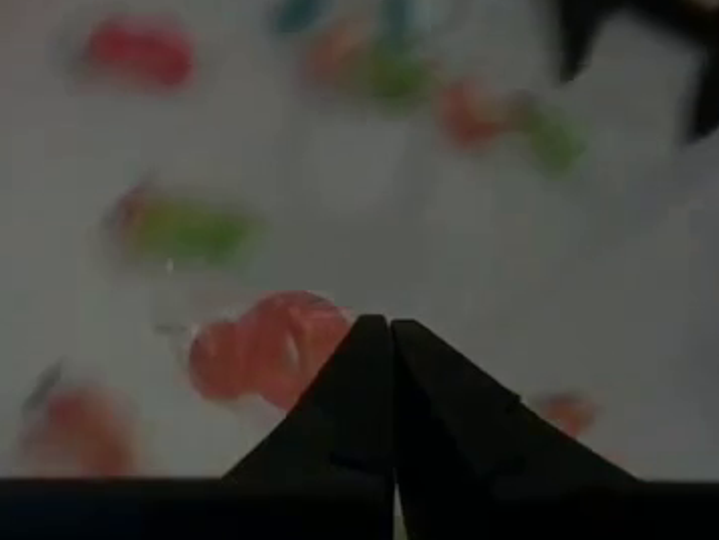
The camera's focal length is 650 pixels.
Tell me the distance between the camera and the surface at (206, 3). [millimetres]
About 340 mm.
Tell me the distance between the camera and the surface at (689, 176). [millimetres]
About 425 mm.
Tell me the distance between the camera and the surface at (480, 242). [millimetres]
About 316 mm.
